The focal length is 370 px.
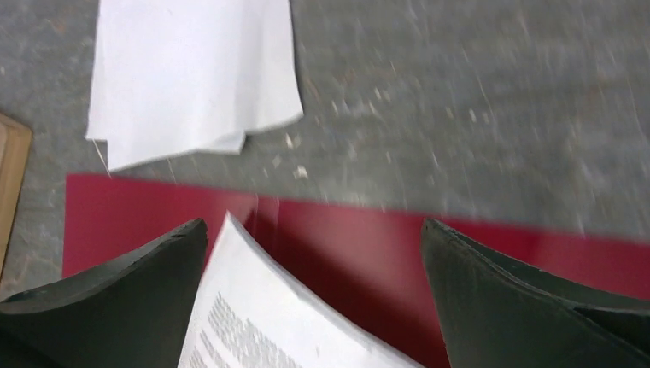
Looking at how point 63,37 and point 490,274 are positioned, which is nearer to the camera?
point 490,274

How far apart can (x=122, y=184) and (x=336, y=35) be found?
0.786ft

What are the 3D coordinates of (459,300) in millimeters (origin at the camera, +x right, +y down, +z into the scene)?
(40, 35, 111)

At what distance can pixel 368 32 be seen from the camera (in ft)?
0.810

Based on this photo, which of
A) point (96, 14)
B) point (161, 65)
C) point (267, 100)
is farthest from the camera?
point (96, 14)

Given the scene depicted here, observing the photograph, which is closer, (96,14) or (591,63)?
(591,63)

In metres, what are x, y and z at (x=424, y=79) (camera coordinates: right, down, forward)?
(0.061, -0.065, 0.231)

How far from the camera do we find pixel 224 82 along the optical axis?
0.296m

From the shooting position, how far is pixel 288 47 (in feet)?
0.890

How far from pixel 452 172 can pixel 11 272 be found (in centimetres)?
50.9

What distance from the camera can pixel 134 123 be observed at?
0.336 metres

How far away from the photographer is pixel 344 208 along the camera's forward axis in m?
0.249

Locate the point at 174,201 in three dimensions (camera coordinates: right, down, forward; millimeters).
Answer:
(-129, 15, 313)

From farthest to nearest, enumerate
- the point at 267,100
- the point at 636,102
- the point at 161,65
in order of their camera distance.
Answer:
the point at 161,65 → the point at 267,100 → the point at 636,102

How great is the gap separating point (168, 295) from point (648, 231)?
21.8 cm

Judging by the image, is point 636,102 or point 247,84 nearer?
point 636,102

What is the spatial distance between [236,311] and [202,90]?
0.180 metres

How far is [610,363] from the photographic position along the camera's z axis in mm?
58

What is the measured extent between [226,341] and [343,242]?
105mm

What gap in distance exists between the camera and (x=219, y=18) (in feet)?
0.987

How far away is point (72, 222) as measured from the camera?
37.1 centimetres

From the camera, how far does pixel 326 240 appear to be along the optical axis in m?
0.254

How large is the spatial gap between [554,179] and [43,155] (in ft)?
1.603
